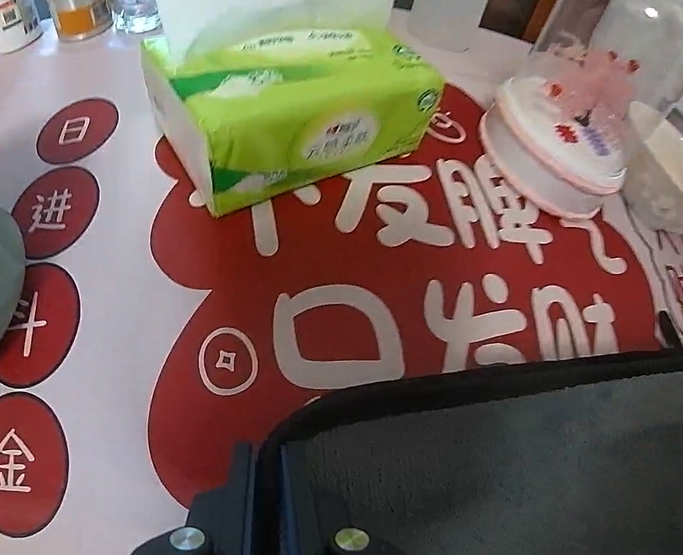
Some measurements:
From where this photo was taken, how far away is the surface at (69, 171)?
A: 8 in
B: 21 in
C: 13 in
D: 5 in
A
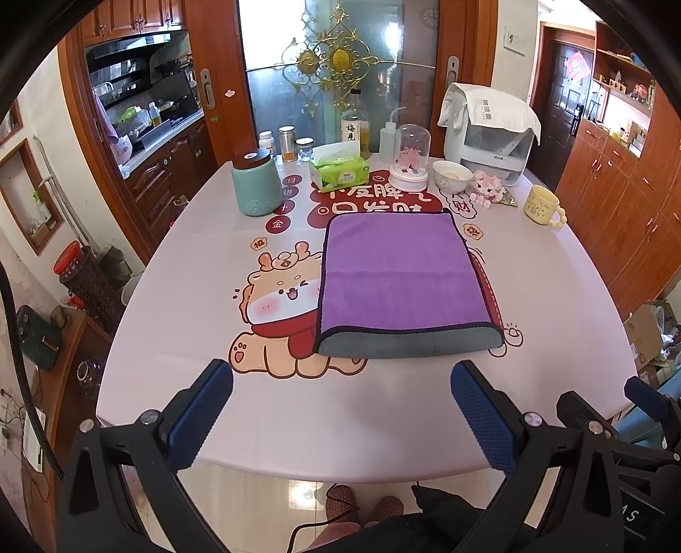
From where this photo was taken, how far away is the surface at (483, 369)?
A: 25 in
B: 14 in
B
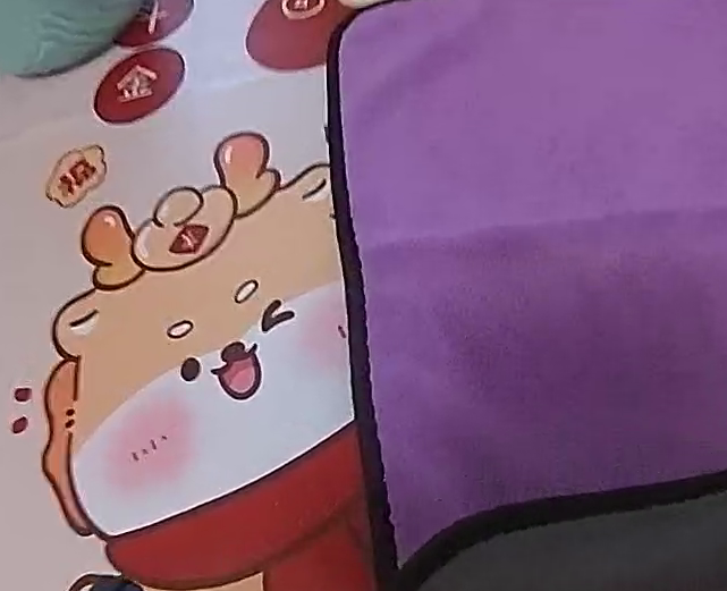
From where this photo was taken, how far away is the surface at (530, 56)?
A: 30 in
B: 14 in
B
